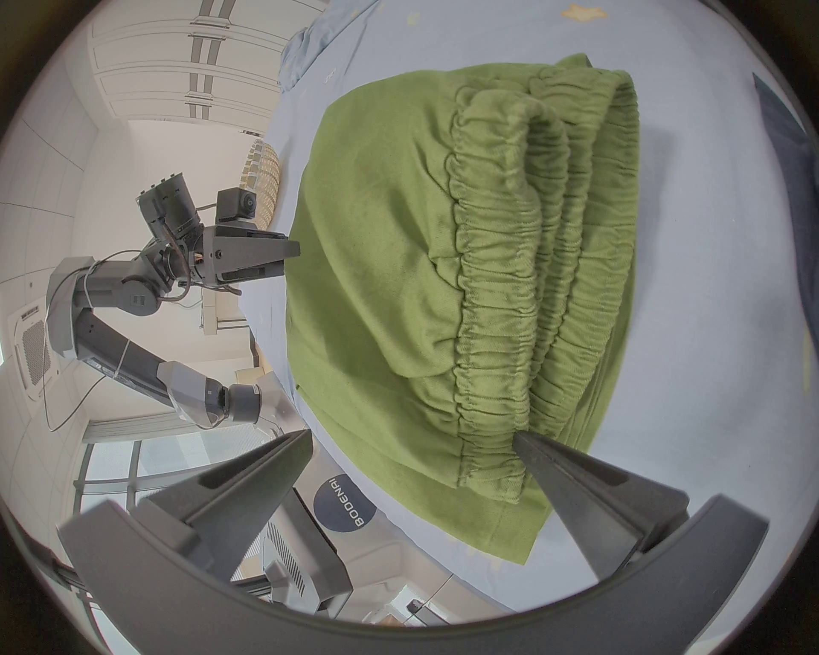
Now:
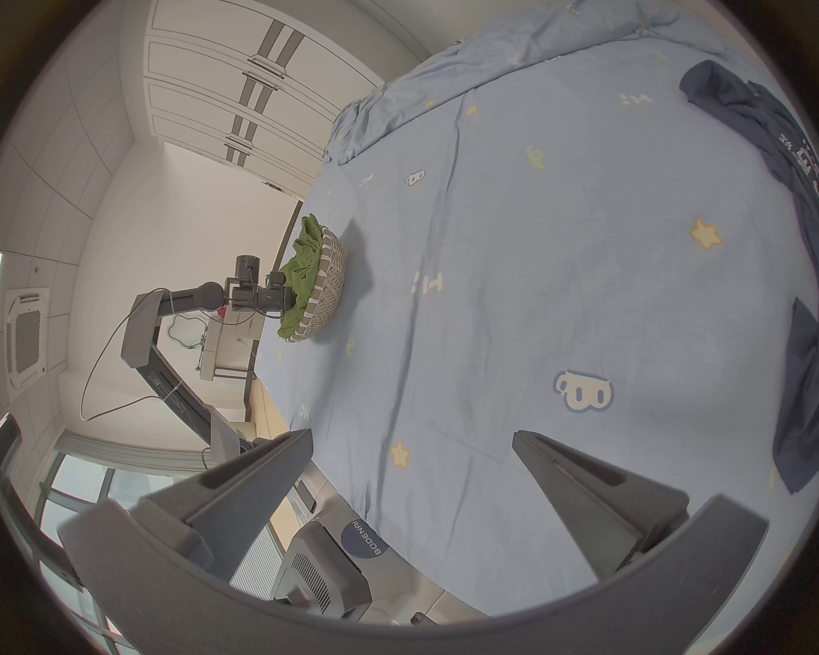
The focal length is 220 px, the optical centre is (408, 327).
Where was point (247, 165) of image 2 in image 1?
[211, 117]
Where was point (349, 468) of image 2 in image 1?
[281, 356]
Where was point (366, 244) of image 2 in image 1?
[292, 149]
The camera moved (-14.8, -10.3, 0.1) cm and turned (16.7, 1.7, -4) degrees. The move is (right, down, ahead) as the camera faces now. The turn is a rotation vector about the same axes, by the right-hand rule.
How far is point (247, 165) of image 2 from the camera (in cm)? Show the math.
Same point in image 1: (211, 117)
Lens distortion: too large to triangulate
Estimated depth ≈ 139.5 cm
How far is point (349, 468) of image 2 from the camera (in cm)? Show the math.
Same point in image 1: (281, 356)
Lens distortion: too large to triangulate
Estimated depth ≈ 33.1 cm
